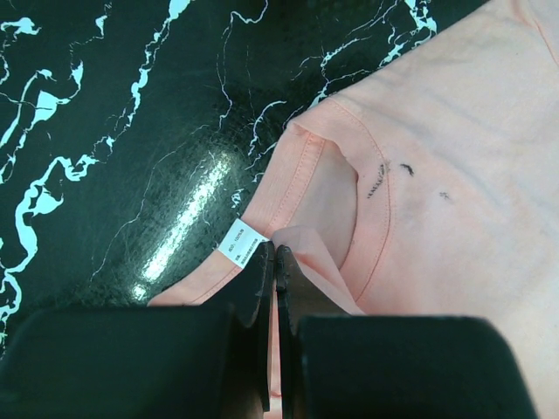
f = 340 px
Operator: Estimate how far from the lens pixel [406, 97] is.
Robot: About 205 millimetres.
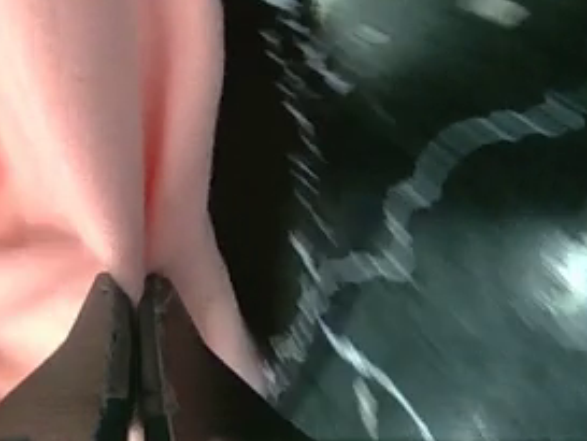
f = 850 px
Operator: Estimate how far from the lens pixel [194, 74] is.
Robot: About 149 millimetres.
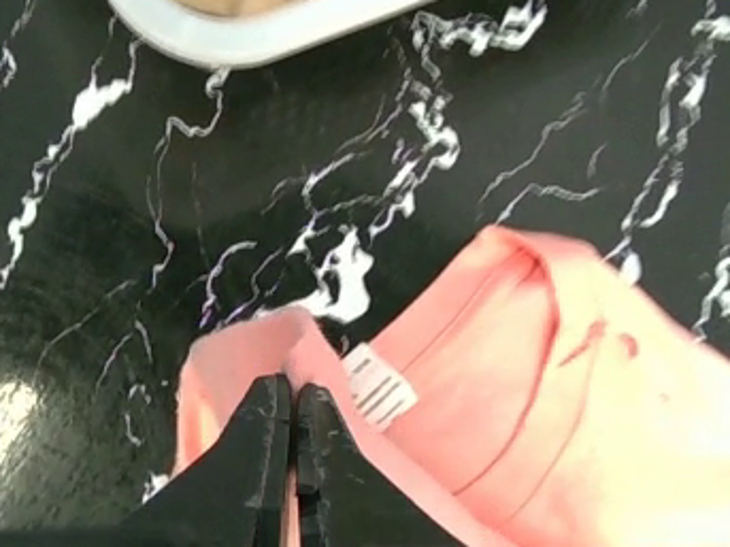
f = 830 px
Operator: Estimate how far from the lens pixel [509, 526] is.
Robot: About 340 millimetres.
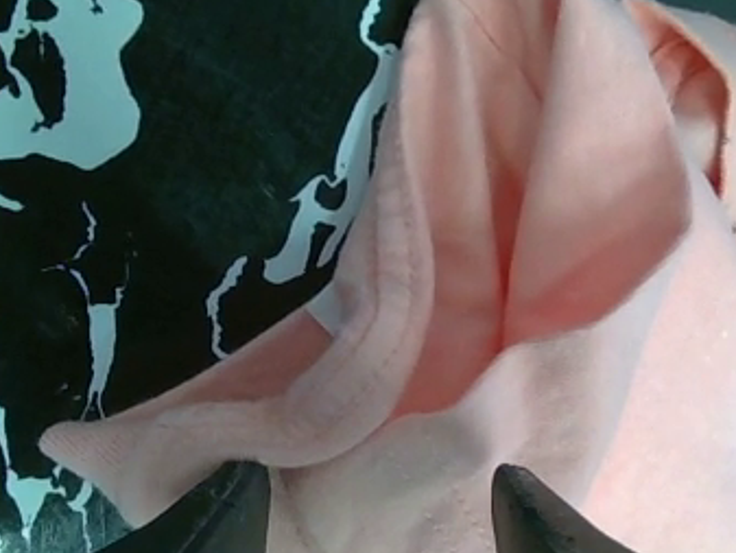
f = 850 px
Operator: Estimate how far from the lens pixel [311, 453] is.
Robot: About 150 millimetres.
